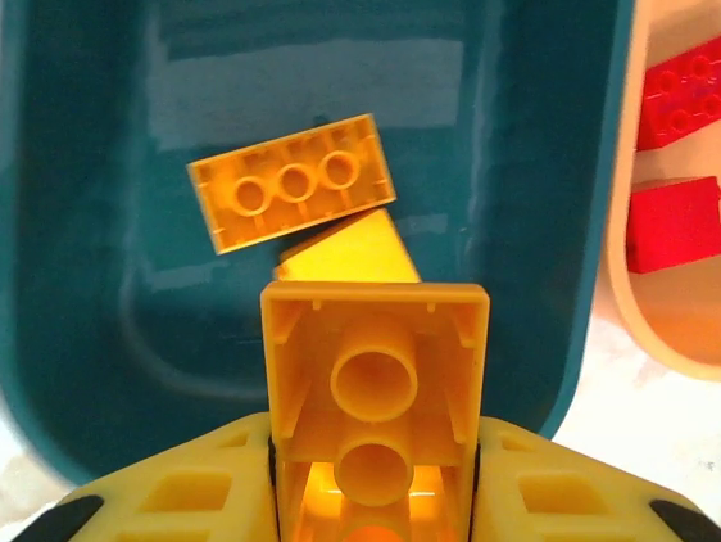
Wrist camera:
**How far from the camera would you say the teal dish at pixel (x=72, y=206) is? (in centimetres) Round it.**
Approx. 15 cm.

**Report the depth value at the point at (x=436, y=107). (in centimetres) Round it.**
Approx. 20 cm.

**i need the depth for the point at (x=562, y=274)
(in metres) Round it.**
Approx. 0.16 m.

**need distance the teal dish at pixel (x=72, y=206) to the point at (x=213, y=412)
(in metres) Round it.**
Approx. 0.09 m.

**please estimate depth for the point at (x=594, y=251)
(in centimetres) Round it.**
Approx. 15 cm.

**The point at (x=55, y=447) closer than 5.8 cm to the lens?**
No.

